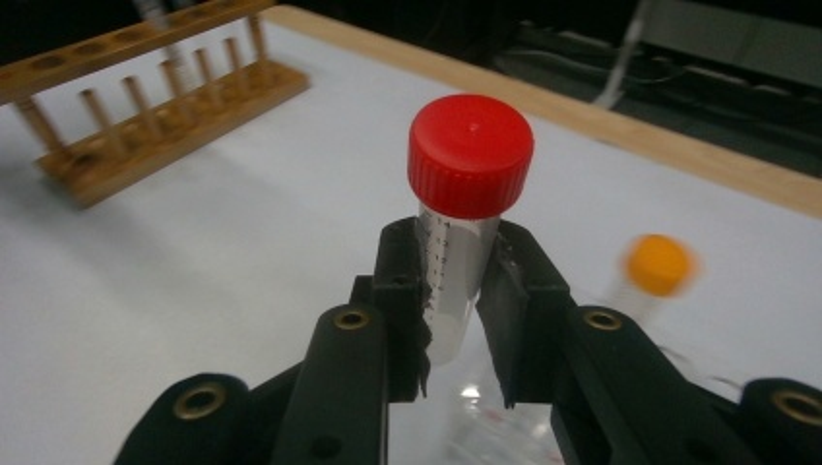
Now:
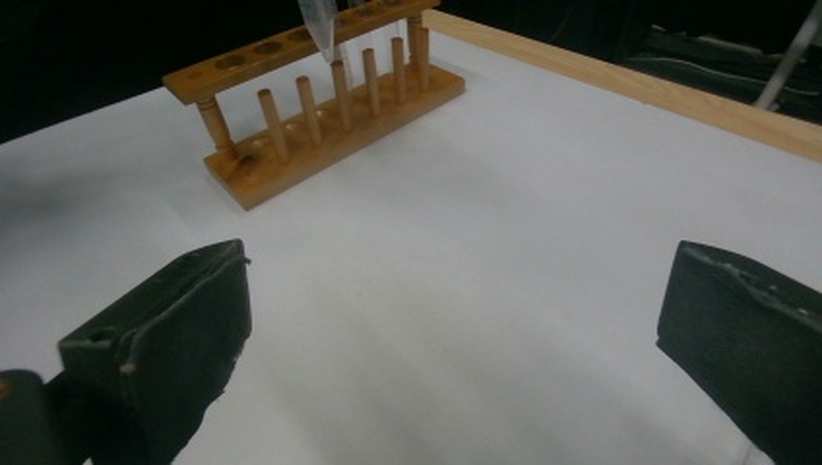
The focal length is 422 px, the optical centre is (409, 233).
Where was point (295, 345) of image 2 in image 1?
[132, 325]
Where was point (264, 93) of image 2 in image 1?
[87, 94]
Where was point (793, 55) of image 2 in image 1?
[627, 49]
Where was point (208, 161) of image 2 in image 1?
[39, 163]
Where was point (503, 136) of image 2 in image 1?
[342, 125]
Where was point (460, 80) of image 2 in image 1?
[305, 76]
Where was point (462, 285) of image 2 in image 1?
[292, 256]
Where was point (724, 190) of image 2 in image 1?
hidden
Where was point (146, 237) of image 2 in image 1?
out of view
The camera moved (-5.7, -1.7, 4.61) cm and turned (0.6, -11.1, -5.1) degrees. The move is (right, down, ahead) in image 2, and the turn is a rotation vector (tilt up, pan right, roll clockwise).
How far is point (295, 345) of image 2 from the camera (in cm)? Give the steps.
In image 1: (132, 325)
Lens distortion: small
Without the rotation = (132, 325) rotated by (-0.6, 11.1, 5.1) degrees = (230, 301)
Disparity in x = 230 - 295 = -65 px
Pixels from centre = 230 - 409 = -179 px
Depth = (focal length × move right - pixels from centre × move ahead) / disparity = (422 × (-5.7) - (-179) × 4.61) / (-65) = (-2405.4 - (-825.19)) / (-65) = -1580.21 / (-65) = 24.3 cm
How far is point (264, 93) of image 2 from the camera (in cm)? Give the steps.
In image 1: (87, 94)
Lens distortion: small
Without the rotation = (87, 94) rotated by (-0.6, 11.1, 5.1) degrees = (213, 93)
Disparity in x = 213 - 264 = -51 px
Pixels from centre = 213 - 409 = -196 px
Depth = (focal length × move right - pixels from centre × move ahead) / disparity = (422 × (-5.7) - (-196) × 4.61) / (-51) = (-2405.4 - (-903.56)) / (-51) = -1501.84 / (-51) = 29.4 cm
